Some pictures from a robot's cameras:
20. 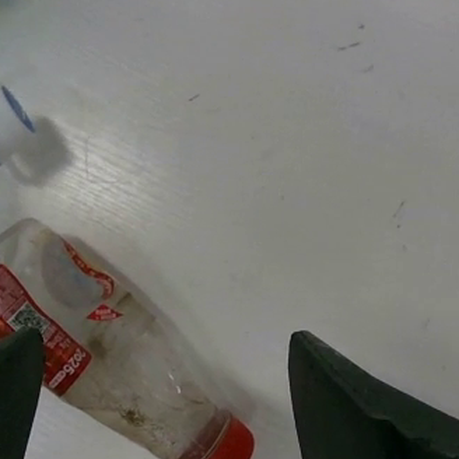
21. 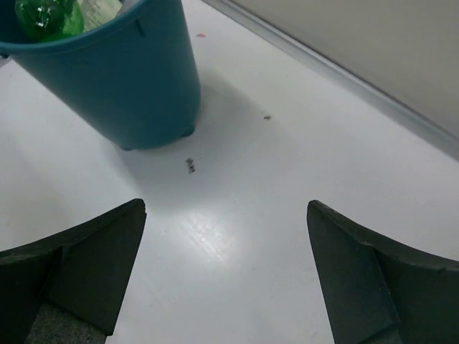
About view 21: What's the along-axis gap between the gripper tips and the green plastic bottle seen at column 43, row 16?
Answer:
0.237 m
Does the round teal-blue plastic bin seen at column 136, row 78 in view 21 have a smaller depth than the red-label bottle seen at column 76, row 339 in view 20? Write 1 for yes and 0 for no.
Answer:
0
